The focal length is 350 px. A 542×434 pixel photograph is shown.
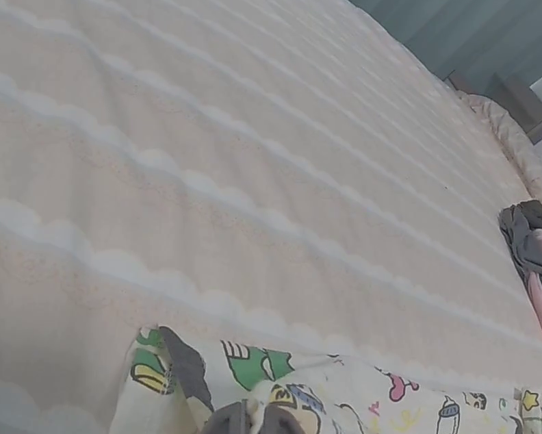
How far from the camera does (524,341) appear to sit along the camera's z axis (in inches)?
16.91

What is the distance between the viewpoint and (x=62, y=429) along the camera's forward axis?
4.31 inches

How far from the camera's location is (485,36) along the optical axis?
1.445 metres

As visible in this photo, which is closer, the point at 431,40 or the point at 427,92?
the point at 427,92

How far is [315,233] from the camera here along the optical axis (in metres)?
0.272

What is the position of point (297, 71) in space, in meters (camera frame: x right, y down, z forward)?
(0.034, -0.184, 0.433)

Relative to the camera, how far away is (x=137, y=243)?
0.579 feet

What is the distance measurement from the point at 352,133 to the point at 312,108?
0.062 metres

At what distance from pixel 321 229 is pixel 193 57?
0.645 ft

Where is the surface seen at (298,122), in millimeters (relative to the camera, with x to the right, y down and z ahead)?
(28, -96, 356)

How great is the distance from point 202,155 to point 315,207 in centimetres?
10.3

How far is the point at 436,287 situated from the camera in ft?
1.125

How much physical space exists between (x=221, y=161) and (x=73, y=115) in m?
0.105

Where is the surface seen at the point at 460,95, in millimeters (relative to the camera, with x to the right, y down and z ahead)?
(805, -517, 1373)

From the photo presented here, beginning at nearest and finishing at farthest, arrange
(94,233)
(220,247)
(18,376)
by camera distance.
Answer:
(18,376) → (94,233) → (220,247)

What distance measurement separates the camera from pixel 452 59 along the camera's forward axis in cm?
155.0

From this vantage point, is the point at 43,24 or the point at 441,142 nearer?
the point at 43,24

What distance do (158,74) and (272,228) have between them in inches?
6.09

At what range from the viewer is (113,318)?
0.148 metres

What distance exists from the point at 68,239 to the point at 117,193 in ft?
0.136

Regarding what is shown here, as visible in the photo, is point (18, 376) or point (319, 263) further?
point (319, 263)

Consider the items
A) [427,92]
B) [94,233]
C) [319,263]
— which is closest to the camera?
[94,233]

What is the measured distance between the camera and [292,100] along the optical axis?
377 mm
